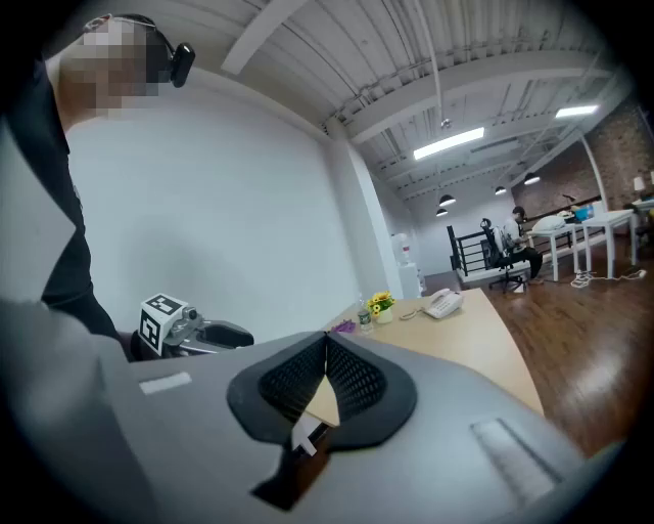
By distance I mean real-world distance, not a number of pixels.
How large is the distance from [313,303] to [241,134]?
130.0cm

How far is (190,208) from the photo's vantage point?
1.855 ft

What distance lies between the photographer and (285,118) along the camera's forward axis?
1.189m

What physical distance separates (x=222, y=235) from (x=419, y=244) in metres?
5.978

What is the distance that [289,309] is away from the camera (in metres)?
0.884

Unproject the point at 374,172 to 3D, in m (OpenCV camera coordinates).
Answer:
(1.043, -1.955, 3.147)

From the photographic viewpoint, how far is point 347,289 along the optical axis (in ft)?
4.536

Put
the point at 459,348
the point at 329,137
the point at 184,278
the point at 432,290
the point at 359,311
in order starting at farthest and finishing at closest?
the point at 432,290 > the point at 329,137 > the point at 359,311 > the point at 184,278 > the point at 459,348

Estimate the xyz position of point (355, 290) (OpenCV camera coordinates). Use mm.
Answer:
(260, 300, 1466)

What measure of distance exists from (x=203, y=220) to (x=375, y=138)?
283.2 cm

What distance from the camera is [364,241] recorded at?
61.92 inches

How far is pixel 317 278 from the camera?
1.121 m

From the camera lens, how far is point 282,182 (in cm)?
105.0

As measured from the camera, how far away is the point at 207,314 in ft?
1.811

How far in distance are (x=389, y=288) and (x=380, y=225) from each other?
71.9 centimetres

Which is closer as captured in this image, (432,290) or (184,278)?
(184,278)

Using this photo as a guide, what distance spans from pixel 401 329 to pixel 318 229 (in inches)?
36.33

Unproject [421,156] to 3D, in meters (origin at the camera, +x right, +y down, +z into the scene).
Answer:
(1.410, -1.559, 1.874)

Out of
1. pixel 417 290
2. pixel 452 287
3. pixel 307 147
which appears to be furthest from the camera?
pixel 452 287

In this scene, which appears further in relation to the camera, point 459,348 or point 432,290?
point 432,290

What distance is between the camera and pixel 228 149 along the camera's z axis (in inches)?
29.25

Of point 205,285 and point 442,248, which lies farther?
point 442,248

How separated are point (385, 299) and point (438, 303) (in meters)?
0.309
